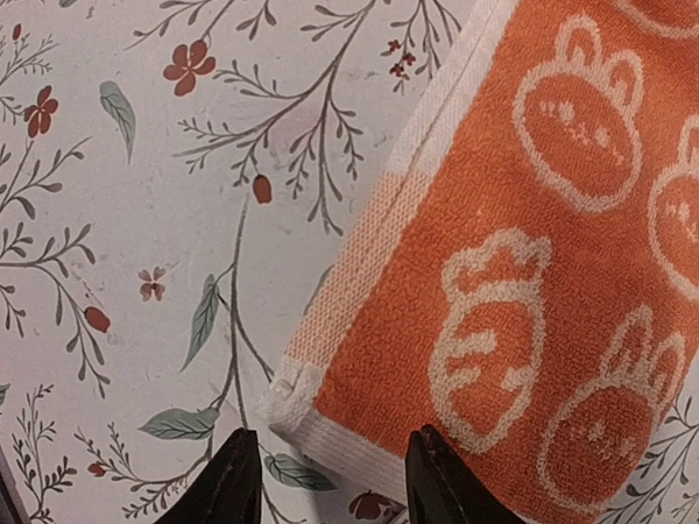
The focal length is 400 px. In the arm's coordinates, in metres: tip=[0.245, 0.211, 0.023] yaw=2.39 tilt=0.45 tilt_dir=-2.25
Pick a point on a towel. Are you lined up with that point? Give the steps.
Towel: at (506, 302)
Spot straight below the gripper: (334, 428)
Gap right in the image ≈ 0.049 m
Gap up in the image ≈ 0.034 m
Image right, in the arm's axes = (cos(yaw), sin(yaw)) = (cos(2.39), sin(2.39)) = (-0.731, 0.683)
Image up, in the arm's axes = (-sin(yaw), cos(yaw)) = (-0.683, -0.731)
Move = gap right * image right + gap up * image up = 0.049 * (-0.731, 0.683) + 0.034 * (-0.683, -0.731) = (-0.059, 0.009) m
Goal = tip + move = (0.245, 0.211) + (-0.059, 0.009) = (0.186, 0.220) m
Length of the move = sqrt((-0.059)^2 + 0.009^2) = 0.060 m
Lined up (within 0.02 m)? 0.060 >= 0.02, so no
